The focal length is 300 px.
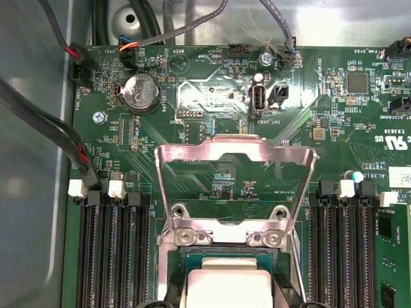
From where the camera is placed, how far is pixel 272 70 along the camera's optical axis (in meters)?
0.170

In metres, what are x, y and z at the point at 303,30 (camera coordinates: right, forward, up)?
(0.062, 0.186, 0.078)

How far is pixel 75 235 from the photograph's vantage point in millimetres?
162

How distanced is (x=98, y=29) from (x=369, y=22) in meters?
0.172

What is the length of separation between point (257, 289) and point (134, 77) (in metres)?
0.130

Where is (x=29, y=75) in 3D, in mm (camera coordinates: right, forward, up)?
(-81, 138, 36)

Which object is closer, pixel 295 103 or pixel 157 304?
pixel 157 304

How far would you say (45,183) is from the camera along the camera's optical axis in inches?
5.97

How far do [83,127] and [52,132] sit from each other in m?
0.057

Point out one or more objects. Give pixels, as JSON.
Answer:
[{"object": "cpu cover", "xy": [236, 151]}]

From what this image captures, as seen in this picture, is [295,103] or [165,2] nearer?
[295,103]

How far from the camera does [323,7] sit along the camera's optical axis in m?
0.187

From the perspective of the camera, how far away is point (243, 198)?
6.37 inches

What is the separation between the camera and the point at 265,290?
0.142 meters

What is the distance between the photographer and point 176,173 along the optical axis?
165 mm

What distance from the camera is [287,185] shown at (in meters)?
0.161

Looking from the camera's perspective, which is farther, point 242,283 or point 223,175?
point 223,175

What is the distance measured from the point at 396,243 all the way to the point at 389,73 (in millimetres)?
95
